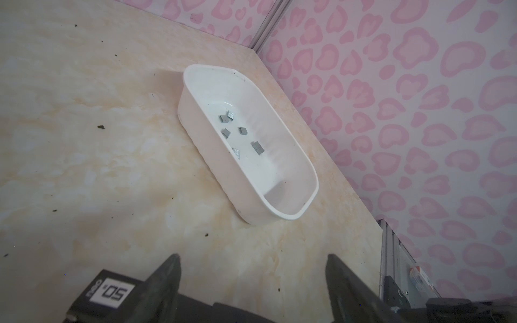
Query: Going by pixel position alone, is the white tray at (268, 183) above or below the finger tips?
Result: Above.
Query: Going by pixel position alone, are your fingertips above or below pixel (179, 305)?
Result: Above.
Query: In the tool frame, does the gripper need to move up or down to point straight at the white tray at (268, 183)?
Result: Down.
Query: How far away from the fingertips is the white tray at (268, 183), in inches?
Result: About 9 inches.
